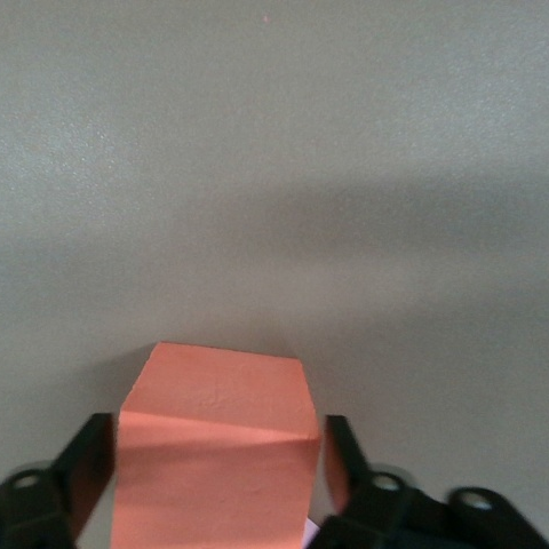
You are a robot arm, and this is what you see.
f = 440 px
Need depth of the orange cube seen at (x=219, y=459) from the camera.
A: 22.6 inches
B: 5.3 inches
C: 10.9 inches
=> B
